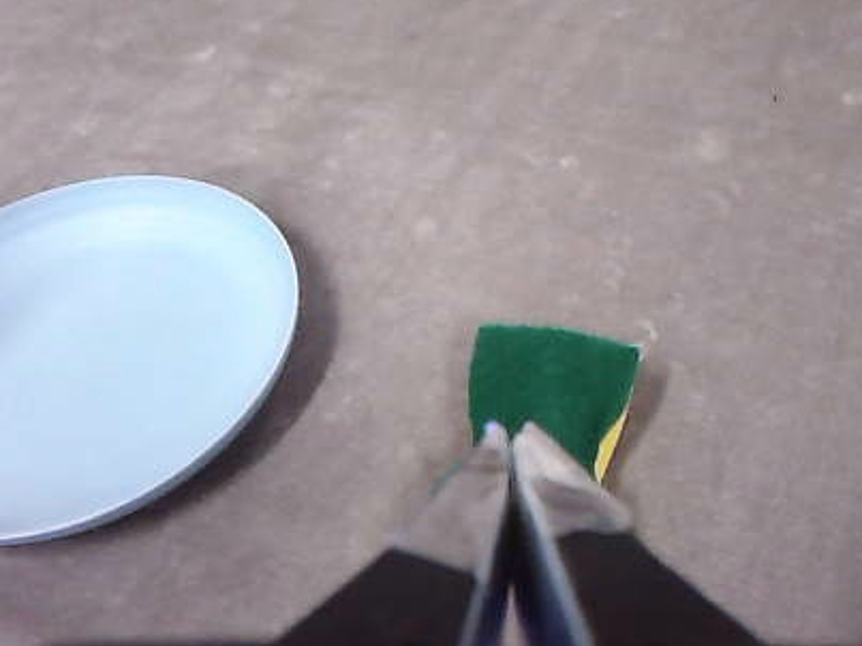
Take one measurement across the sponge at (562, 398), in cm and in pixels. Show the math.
Actual size ≈ 6.3 cm
Endpoints: (469, 375), (625, 414)
Size in the image = √((625 − 469)² + (414 − 375)²) = 161 px
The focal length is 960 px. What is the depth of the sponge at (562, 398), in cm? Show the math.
Depth = focal length × actual size / size in the image = 960 × 6.3 / 161 = 37.6 cm
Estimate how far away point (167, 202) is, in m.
0.482
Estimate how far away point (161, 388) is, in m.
0.422
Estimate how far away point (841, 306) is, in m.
0.429
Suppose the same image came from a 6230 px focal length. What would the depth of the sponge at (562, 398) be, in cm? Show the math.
Depth = focal length × actual size / size in the image = 6230 × 6.3 / 161 = 243.8 cm
